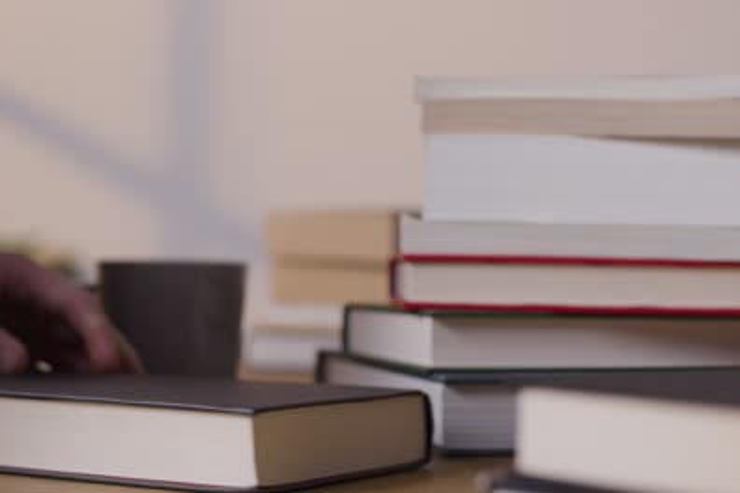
distance between the stack of book at pixel (318,282) and the blurred green plant at pixel (23,249): 1.1 ft
distance between the dark gray mug at pixel (178,312) and the beige book at pixel (333,234): 1.6 ft
distance between the spot at pixel (598,211) and the spot at pixel (400,135): 3.7 ft
